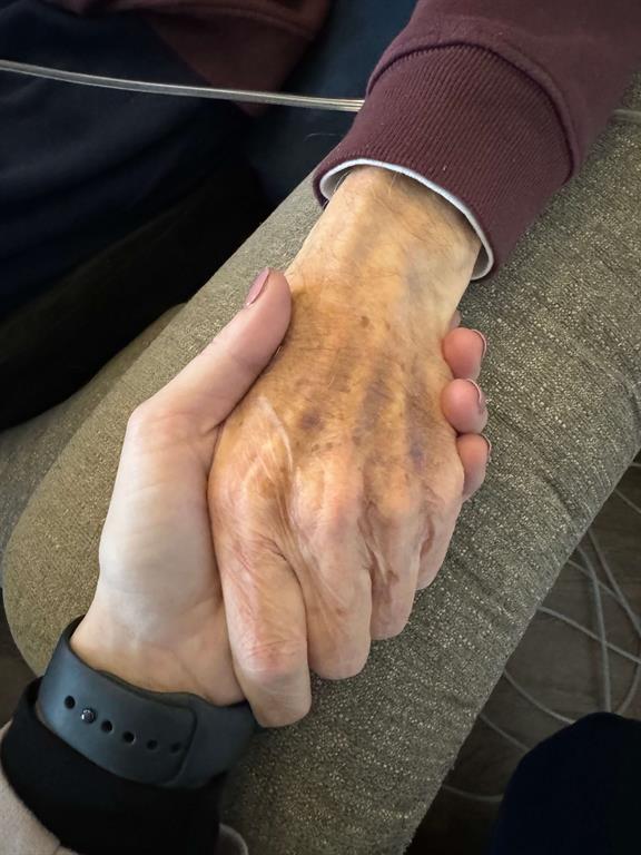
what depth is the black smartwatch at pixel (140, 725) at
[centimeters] Around 39.5 cm.
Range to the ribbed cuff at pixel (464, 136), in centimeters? Around 41.2 cm.
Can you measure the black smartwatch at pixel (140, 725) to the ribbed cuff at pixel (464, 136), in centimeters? Around 22.4 cm.
